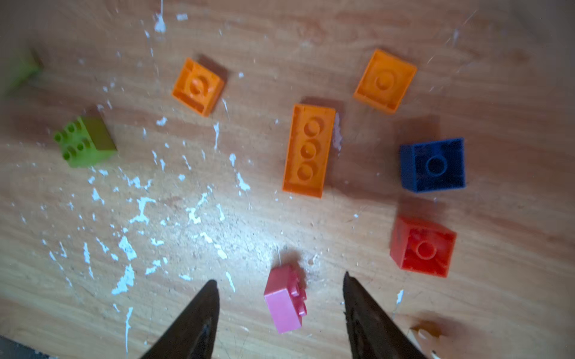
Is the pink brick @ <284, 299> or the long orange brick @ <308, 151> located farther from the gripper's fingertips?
long orange brick
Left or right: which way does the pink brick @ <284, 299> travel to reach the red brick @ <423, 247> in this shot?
right
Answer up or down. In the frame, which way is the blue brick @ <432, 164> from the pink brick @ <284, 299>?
up
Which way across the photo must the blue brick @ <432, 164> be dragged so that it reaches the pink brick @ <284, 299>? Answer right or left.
left
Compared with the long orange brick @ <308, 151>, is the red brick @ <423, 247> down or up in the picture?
down
